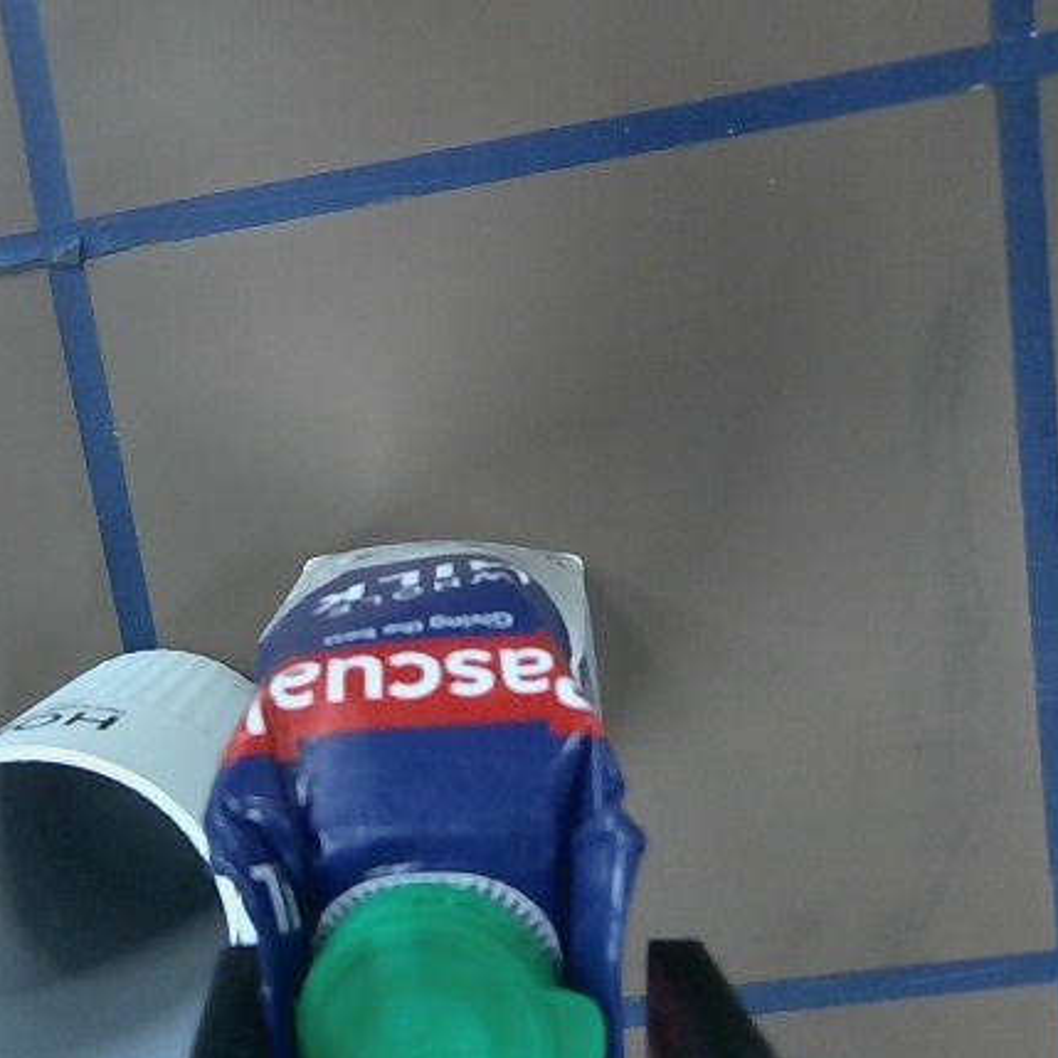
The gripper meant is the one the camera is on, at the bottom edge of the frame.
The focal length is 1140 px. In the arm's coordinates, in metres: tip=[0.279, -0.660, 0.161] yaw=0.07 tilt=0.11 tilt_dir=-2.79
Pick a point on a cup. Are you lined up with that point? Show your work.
Cup: pixel (40, 923)
Going straight down, the gripper lands at: (464, 1012)
Gap right in the picture ≈ -0.114 m
Gap up in the picture ≈ -0.042 m, after correcting for the viewing angle (in raw pixels, the point is above the landing spot)
Picture right, in the arm's axes = (cos(yaw), sin(yaw)) = (cos(0.07), sin(0.07)) = (0.998, 0.070)
Picture up, in the arm's axes = (-sin(yaw), cos(yaw)) = (-0.070, 0.998)
Move = gap right × picture right + gap up × picture up = -0.114 × (0.998, 0.070) + (-0.042) × (-0.070, 0.998) = (-0.111, -0.050) m
Target = tip + move = (0.279, -0.660) + (-0.111, -0.050) = (0.168, -0.710) m
Length of the move = √((-0.111)² + (-0.050)²) = 0.122 m
Lined up (within 0.02 m)? 0.122 ≥ 0.02, so no
